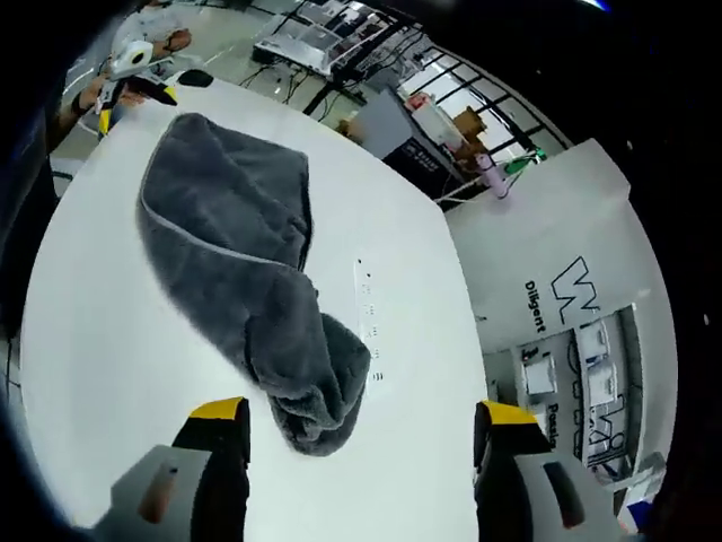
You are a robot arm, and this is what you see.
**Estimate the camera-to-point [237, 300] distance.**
26.8 cm

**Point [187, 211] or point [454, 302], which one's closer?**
point [187, 211]

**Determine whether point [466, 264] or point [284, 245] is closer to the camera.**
point [284, 245]

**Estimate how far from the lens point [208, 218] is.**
26.9 cm

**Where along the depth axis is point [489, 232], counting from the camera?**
247.0 cm

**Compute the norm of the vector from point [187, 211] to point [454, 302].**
76.7 cm

